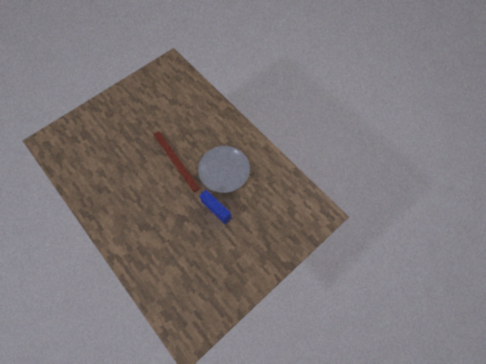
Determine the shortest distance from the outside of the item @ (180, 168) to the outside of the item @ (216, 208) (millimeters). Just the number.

31

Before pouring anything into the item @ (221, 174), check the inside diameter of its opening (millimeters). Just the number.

139

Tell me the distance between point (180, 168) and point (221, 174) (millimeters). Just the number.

115

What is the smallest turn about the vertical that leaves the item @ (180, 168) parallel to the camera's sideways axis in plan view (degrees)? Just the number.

54

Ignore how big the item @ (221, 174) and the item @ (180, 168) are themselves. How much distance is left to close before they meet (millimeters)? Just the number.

15

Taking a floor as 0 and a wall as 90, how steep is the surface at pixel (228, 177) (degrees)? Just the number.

0

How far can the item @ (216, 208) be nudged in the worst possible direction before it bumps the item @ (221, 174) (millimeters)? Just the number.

16

